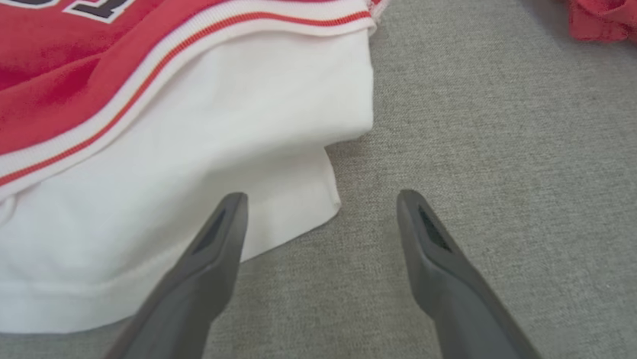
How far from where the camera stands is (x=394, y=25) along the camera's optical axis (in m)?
0.19

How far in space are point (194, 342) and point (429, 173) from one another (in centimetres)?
10.9

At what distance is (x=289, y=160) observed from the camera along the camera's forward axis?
5.36 inches

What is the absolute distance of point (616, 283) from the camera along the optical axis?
12.5 cm

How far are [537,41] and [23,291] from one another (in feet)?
0.78

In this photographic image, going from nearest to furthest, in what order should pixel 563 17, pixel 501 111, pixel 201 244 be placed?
pixel 201 244 < pixel 501 111 < pixel 563 17

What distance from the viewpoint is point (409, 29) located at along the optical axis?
0.19 meters

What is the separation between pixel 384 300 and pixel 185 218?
7.3 cm

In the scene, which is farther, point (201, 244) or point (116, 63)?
point (116, 63)

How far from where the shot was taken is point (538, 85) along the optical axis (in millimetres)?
168

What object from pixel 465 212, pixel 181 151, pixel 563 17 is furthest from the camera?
pixel 563 17

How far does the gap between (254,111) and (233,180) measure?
0.02 meters

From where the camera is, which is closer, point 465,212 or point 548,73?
point 465,212

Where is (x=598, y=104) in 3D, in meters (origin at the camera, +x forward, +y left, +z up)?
(0.162, -0.127, 0.034)

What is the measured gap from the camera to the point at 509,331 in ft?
0.21

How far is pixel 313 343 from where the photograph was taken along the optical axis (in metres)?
0.12

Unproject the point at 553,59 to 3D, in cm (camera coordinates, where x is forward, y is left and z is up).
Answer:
(17.6, -11.4, 5.9)

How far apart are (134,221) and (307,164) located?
62 millimetres

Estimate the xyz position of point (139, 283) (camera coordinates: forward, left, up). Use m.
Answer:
(0.123, 0.058, -0.034)

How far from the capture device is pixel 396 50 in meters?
0.18

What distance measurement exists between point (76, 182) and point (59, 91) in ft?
0.14

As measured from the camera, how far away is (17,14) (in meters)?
0.15
